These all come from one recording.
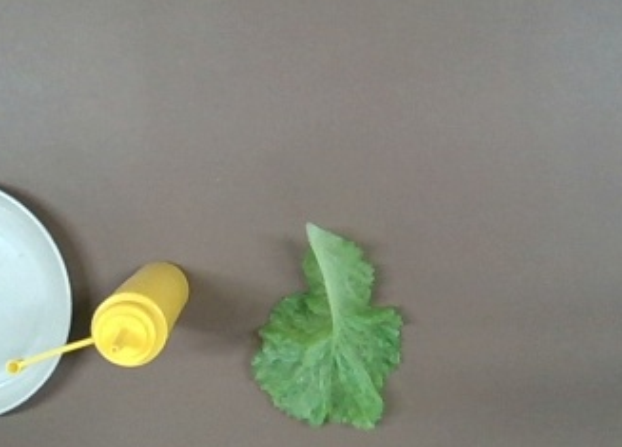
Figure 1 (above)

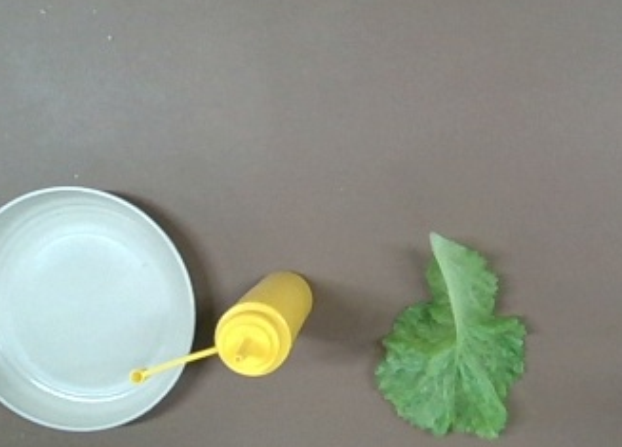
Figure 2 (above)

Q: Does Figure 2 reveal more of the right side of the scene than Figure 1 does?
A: no
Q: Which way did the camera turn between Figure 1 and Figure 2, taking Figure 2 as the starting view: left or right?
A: right
